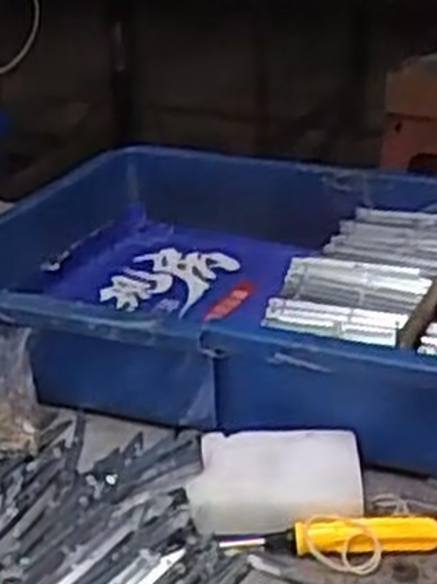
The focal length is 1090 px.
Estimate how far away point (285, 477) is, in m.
0.54
